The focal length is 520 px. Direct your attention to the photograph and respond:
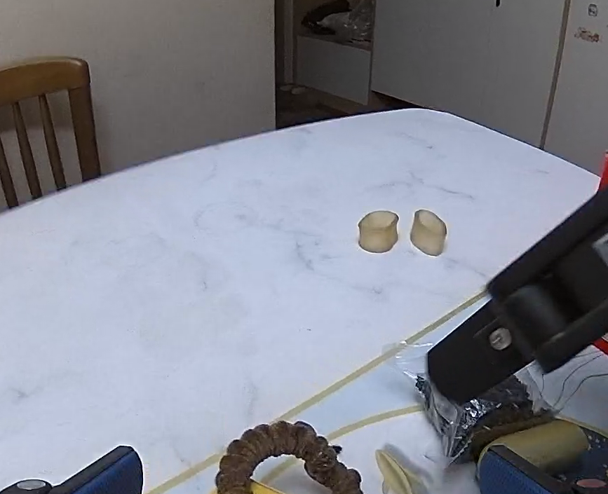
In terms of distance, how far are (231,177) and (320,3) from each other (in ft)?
9.268

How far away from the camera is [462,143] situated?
52.5 cm

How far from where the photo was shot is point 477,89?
2.182 m

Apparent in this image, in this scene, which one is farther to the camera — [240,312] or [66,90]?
[66,90]

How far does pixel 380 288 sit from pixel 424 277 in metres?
0.032

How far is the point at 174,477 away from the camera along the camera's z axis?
19.9cm

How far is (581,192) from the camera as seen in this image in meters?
0.445

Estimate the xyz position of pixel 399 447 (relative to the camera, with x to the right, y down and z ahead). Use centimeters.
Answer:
(4.2, 8.7, 21.5)

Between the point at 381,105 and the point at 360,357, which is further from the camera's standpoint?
the point at 381,105

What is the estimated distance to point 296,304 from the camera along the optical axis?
0.974 feet

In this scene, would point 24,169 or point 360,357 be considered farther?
point 24,169

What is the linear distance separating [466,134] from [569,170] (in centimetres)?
11.8

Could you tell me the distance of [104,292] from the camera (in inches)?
12.00

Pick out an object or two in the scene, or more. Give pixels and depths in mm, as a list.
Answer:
- cream hair clip (401, 488): 197 mm

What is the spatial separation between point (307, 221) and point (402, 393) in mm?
167

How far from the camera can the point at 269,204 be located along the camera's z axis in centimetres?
39.6

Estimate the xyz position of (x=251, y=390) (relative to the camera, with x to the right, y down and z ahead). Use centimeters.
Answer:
(-2.5, 6.8, 24.3)

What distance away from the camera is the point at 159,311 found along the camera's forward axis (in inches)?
11.40
